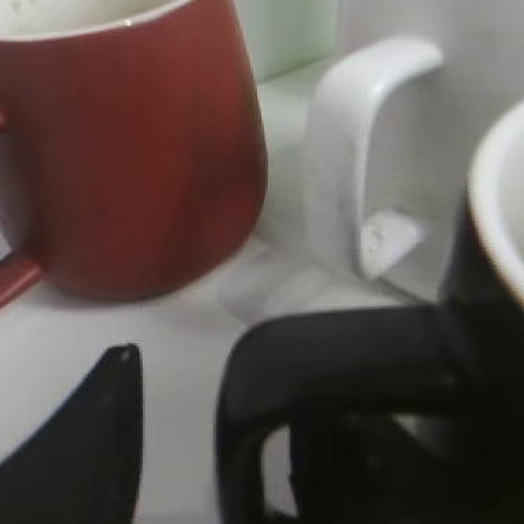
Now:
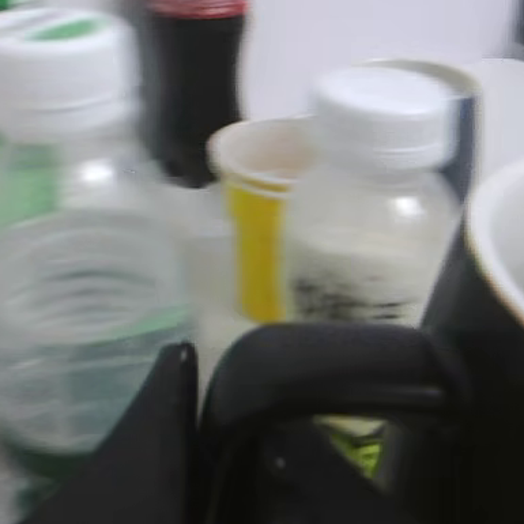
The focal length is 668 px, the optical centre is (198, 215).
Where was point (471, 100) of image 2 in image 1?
out of view
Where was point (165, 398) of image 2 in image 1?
on the gripper
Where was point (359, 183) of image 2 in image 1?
out of view
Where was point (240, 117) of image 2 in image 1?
out of view
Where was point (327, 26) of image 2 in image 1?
out of view
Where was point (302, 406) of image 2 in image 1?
on the gripper
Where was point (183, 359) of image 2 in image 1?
on the gripper
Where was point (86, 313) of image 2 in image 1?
out of view
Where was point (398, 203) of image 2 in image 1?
out of view
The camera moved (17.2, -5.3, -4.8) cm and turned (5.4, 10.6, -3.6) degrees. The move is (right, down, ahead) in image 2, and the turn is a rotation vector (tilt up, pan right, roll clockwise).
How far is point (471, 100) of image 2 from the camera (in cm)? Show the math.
Same point in image 1: out of view, so can't triangulate
Depth ≈ 36.9 cm
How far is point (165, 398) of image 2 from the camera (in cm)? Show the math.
Same point in image 1: it moves with the camera, so can't triangulate
Depth ≈ 9.6 cm
